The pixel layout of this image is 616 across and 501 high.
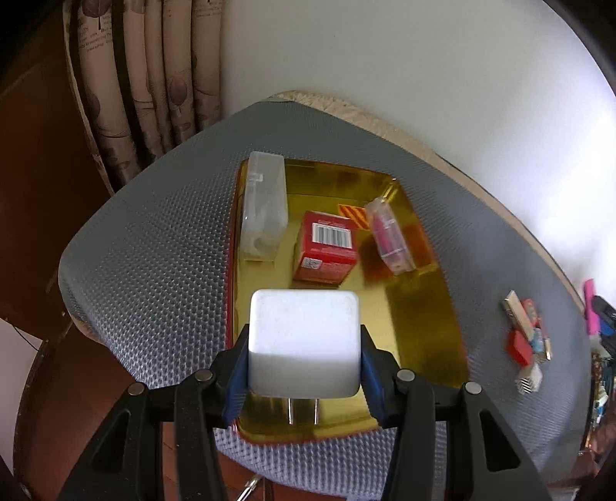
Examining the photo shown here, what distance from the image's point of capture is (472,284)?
25.7 cm

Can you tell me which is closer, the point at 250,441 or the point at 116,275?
the point at 250,441

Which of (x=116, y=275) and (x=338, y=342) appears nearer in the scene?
(x=338, y=342)

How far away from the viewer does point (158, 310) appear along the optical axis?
0.578ft

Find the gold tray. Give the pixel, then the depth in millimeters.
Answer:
(423, 328), 197 millimeters

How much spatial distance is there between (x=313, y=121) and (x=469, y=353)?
43.6 centimetres

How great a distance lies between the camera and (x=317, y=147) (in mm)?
333

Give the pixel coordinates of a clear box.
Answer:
(266,204)

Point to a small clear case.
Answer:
[389, 235]

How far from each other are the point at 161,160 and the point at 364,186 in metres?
0.278

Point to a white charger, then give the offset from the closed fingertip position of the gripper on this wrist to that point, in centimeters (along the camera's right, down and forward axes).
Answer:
(303, 342), offset (0.0, -0.4, -3.9)

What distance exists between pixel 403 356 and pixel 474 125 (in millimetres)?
482

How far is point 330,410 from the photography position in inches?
6.50

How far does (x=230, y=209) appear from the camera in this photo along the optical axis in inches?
9.54

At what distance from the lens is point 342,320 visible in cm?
9.6

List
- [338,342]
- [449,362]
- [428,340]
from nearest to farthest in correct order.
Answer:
1. [338,342]
2. [449,362]
3. [428,340]

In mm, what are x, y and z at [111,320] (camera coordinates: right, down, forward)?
(-179, 51, 161)

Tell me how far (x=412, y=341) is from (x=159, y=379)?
8.96 inches

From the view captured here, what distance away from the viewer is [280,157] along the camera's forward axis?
20.2cm

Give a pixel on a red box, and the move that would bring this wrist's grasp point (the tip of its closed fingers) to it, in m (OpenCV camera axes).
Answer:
(325, 246), offset (0.016, -0.048, 0.049)

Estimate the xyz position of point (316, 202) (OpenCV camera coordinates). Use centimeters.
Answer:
(1.3, -6.8, 25.9)

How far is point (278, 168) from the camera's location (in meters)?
0.194
